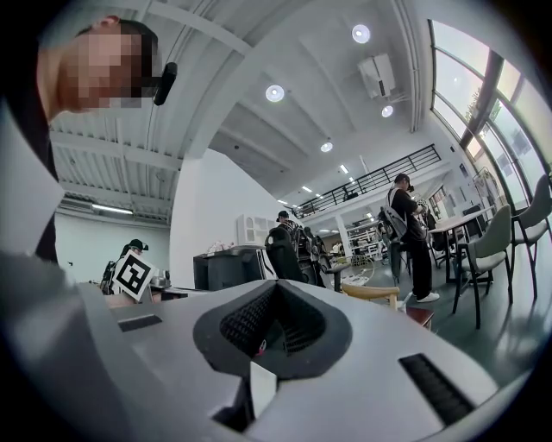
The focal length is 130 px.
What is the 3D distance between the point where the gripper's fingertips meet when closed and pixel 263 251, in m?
1.468

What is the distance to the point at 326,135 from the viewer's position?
5.368 m

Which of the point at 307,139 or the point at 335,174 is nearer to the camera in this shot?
the point at 307,139

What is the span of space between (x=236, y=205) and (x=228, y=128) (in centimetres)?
385.5

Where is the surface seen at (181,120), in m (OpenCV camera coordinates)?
(-1.238, -1.232, 1.234)

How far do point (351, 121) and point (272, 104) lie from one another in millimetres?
3434

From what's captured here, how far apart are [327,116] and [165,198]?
6.391 meters

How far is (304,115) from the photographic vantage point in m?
4.549

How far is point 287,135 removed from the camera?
17.355 ft

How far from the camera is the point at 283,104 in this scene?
160.33 inches

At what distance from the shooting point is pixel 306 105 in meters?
4.039

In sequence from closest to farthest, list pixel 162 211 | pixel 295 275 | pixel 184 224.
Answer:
pixel 295 275 → pixel 184 224 → pixel 162 211

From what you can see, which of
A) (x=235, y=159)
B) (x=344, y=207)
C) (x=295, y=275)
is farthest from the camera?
(x=235, y=159)

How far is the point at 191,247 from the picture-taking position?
1.232m

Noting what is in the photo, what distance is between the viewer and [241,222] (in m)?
2.702

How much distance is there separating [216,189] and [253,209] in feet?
3.309

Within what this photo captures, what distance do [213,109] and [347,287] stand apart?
1.816 meters

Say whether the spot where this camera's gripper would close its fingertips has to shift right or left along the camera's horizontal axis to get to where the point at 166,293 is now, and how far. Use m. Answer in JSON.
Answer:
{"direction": "left", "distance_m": 0.176}

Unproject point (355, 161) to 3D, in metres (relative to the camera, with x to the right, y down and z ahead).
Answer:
(3.824, -2.622, 5.542)

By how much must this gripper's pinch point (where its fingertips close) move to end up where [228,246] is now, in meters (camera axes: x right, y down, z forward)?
(-0.481, 0.253, 1.123)

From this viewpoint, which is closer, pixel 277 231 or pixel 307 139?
pixel 277 231

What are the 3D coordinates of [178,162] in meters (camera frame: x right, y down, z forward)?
(-1.639, -0.874, 1.765)

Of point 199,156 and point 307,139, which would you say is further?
point 307,139

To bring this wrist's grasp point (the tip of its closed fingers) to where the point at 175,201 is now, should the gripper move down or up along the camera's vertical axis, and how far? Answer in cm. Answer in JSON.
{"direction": "up", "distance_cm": 21.0}

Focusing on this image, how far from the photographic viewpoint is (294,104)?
13.300 ft

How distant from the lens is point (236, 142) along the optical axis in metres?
5.211

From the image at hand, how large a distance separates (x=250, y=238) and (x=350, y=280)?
1939mm
